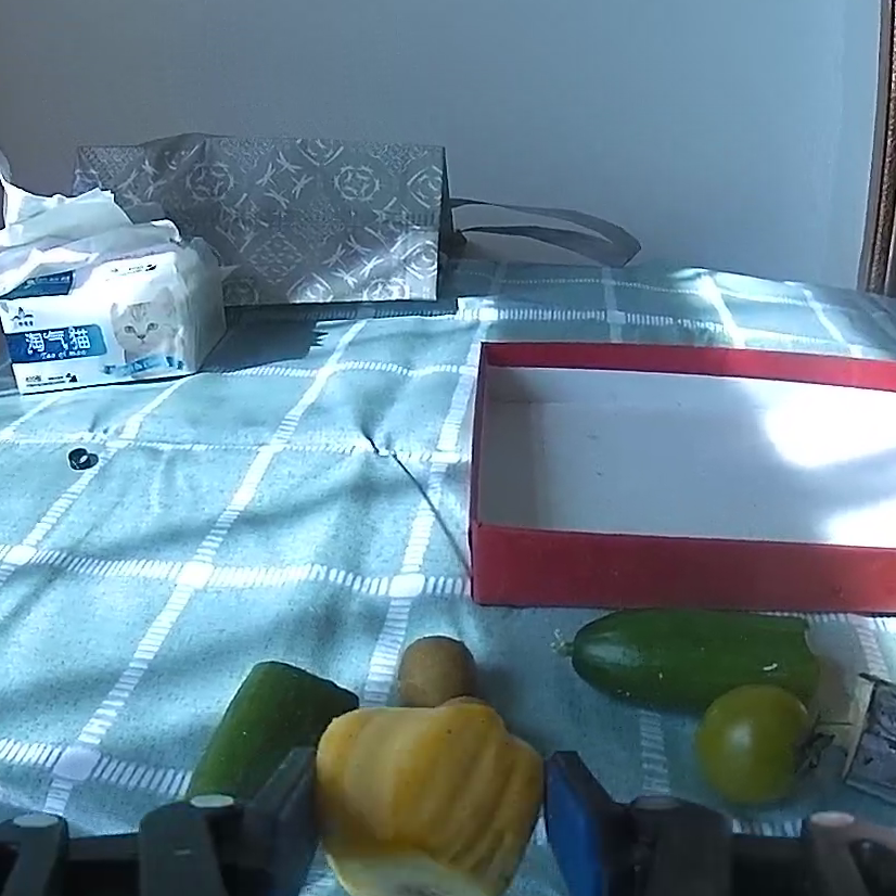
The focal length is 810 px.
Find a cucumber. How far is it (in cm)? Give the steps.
Location: (658, 657)
Endpoints: (685, 712), (691, 609)
Size in pixels = √((691 − 685)² + (712 − 609)²) = 103 px
True size ≈ 3.2 cm
Depth = focal length × true size ÷ size in pixels = 810 × 3.2 ÷ 103 = 25.2 cm
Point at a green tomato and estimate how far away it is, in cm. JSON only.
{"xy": [749, 741], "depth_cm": 20.5}
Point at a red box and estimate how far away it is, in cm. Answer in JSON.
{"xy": [628, 476], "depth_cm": 36.1}
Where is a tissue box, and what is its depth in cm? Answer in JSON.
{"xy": [146, 315], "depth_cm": 45.2}
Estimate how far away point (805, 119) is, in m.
0.686
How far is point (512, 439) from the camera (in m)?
0.385
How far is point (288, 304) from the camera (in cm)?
58.5
